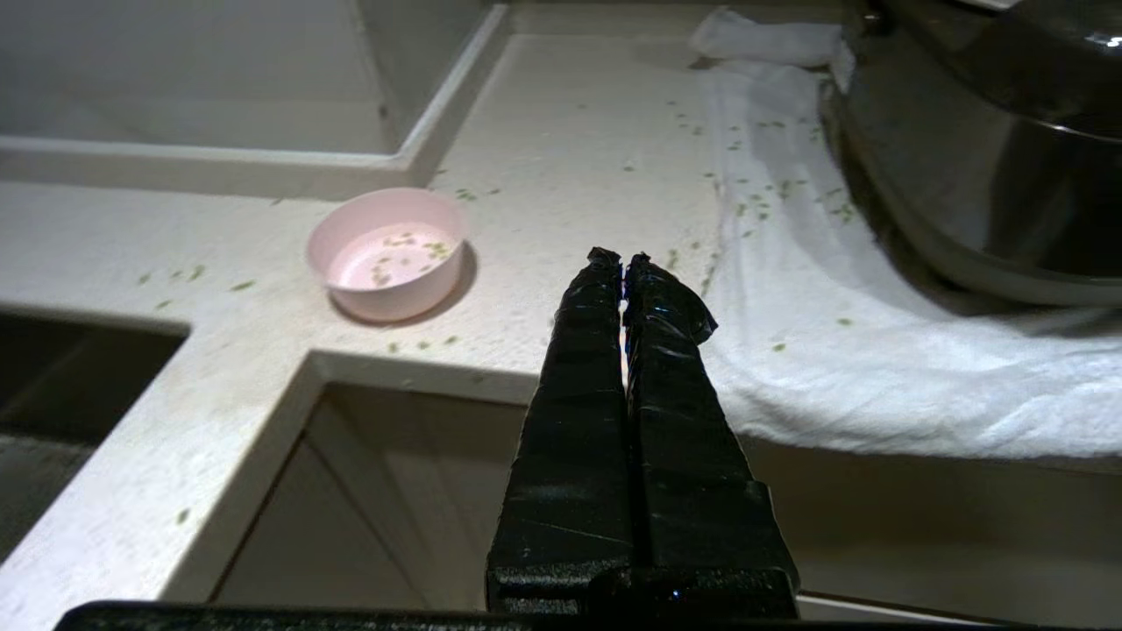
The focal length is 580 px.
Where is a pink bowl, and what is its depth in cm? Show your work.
Position in the image: (387, 242)
Opposite edges: (307, 254), (462, 254)
Apparent size = 462 - 307 = 155 px
Real size: about 11.8 cm
Distance = focal length * real size / apparent size = 580 * 11.8 / 155 = 44.2 cm
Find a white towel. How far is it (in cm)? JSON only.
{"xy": [866, 360], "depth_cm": 38.3}
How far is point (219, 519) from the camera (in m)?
0.344
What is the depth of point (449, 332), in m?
0.419
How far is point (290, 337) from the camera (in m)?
0.423
